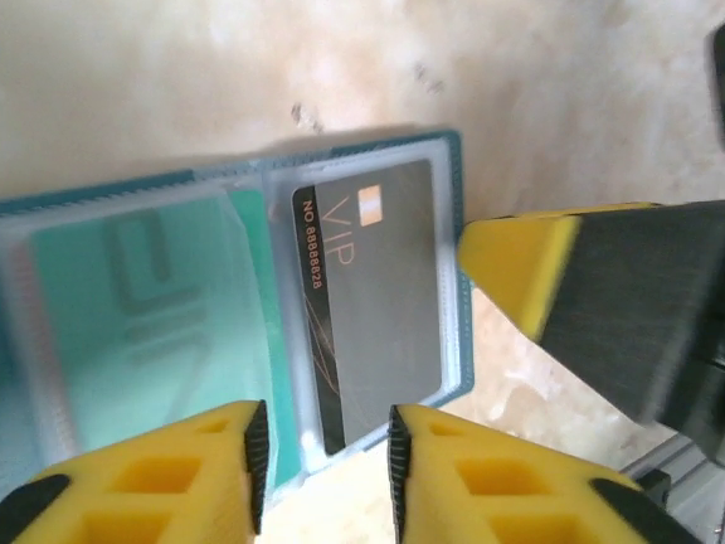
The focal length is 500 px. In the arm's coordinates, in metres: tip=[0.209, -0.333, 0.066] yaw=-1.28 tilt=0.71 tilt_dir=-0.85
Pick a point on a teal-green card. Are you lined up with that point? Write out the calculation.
Teal-green card: at (145, 305)
Going straight down, the gripper lands at: (224, 354)
Gap right in the image: about -0.019 m
Gap up in the image: about 0.017 m
Image right, in the arm's axes = (cos(yaw), sin(yaw)) = (cos(-1.28), sin(-1.28)) = (0.287, -0.958)
Image up, in the arm's axes = (-sin(yaw), cos(yaw)) = (0.958, 0.287)
Move = gap right * image right + gap up * image up = -0.019 * (0.287, -0.958) + 0.017 * (0.958, 0.287) = (0.011, 0.023) m
Target = tip + move = (0.209, -0.333) + (0.011, 0.023) = (0.220, -0.310) m
Distance to move = sqrt(0.011^2 + 0.023^2) = 0.025 m
Lined up (within 0.02 m)? 0.025 >= 0.02, so no
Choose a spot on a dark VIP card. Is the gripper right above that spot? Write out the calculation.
Dark VIP card: at (371, 291)
Going straight down, the gripper lands at: (224, 354)
Gap right in the image: about 0.050 m
Gap up in the image: about 0.009 m
Image right, in the arm's axes = (cos(yaw), sin(yaw)) = (cos(-1.28), sin(-1.28)) = (0.287, -0.958)
Image up, in the arm's axes = (-sin(yaw), cos(yaw)) = (0.958, 0.287)
Move = gap right * image right + gap up * image up = 0.050 * (0.287, -0.958) + 0.009 * (0.958, 0.287) = (0.023, -0.045) m
Target = tip + move = (0.209, -0.333) + (0.023, -0.045) = (0.232, -0.378) m
Distance to move = sqrt(0.023^2 + (-0.045)^2) = 0.051 m
Lined up (within 0.02 m)? 0.051 >= 0.02, so no
